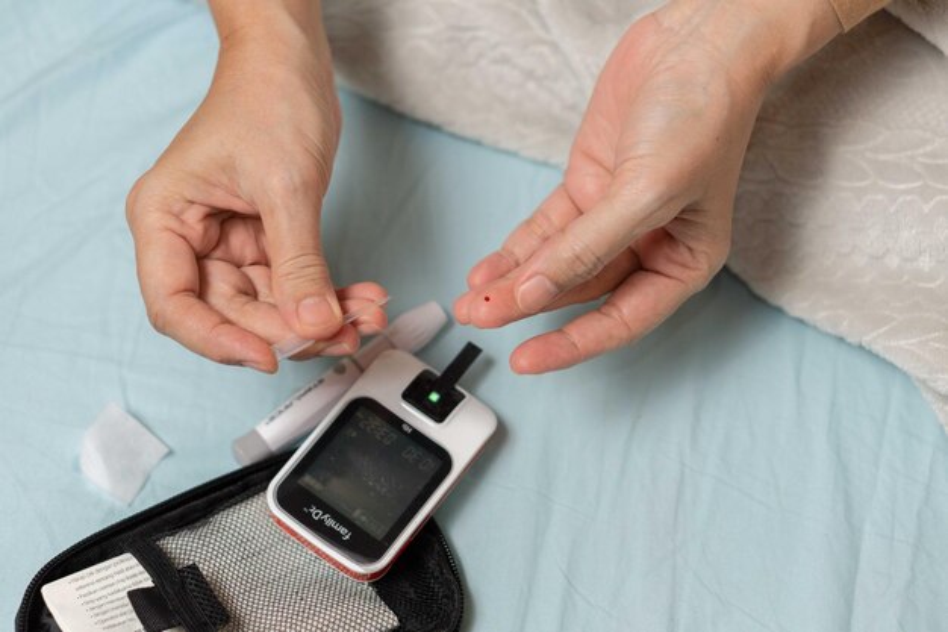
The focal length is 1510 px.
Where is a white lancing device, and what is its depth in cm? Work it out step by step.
Location: (335, 385)
Edge pixels: (237, 459), (439, 306)
Size in pixels = sqrt((439 - 237)**2 + (459 - 306)**2) = 253 px
Actual size ~ 10.0 cm
Distance = focal length * actual size / size in pixels = 1510 * 10.0 / 253 = 59.7 cm
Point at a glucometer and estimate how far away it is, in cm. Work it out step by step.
Location: (382, 461)
Edge pixels: (309, 546), (479, 349)
Size in pixels = sqrt((479 - 309)**2 + (546 - 349)**2) = 260 px
Actual size ~ 9.8 cm
Distance = focal length * actual size / size in pixels = 1510 * 9.8 / 260 = 56.9 cm
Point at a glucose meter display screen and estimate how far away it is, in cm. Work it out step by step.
Location: (373, 467)
Edge pixels: (303, 463), (445, 473)
Size in pixels = sqrt((445 - 303)**2 + (473 - 463)**2) = 142 px
Actual size ~ 5.4 cm
Distance = focal length * actual size / size in pixels = 1510 * 5.4 / 142 = 57.4 cm
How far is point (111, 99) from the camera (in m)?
0.662
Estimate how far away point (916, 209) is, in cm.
58.9
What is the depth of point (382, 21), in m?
0.647
